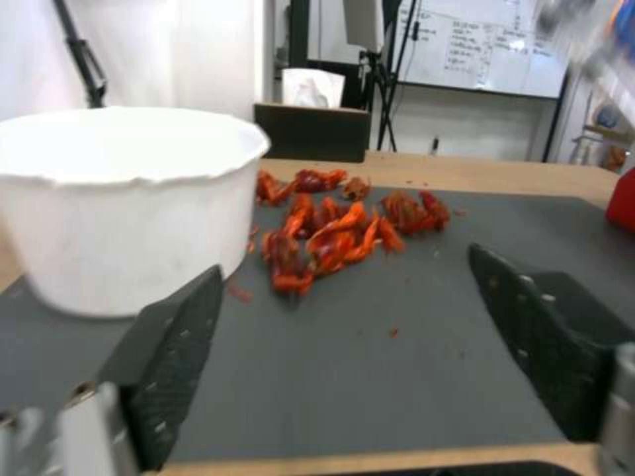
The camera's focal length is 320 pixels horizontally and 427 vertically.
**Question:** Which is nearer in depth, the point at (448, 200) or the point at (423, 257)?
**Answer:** the point at (423, 257)

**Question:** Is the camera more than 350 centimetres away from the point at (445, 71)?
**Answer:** no

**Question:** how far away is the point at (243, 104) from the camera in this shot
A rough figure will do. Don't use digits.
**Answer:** sixty-eight centimetres

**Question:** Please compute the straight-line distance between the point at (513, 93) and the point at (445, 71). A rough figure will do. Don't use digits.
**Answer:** sixty-four centimetres

